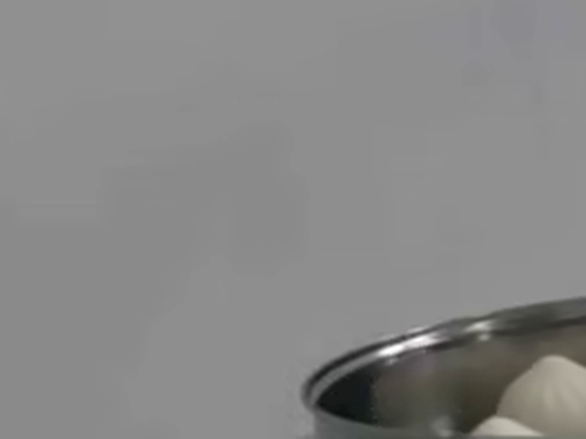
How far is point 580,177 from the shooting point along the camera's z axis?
2.462 feet

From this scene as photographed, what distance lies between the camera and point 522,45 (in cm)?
73.6

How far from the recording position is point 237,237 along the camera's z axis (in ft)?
2.161

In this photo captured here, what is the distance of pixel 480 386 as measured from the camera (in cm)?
49.5

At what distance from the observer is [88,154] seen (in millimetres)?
622

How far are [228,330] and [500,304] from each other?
26.4 cm

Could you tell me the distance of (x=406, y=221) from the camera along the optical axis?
703mm

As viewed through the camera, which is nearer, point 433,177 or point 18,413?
point 18,413

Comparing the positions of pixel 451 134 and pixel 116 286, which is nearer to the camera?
pixel 116 286

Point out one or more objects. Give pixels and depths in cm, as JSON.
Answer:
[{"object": "baozi", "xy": [571, 397], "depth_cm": 43.4}]

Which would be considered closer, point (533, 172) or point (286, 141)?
point (286, 141)

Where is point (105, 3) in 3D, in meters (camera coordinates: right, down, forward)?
(-0.161, -0.184, 0.628)

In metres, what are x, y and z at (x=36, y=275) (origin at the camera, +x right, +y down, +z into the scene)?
(-0.221, 0.047, 0.608)

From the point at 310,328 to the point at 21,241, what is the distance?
0.271 metres

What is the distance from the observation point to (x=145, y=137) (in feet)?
2.088

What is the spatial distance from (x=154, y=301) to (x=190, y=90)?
188 mm

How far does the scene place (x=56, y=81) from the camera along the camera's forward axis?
615mm

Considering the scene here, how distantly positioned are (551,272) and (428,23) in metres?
0.262
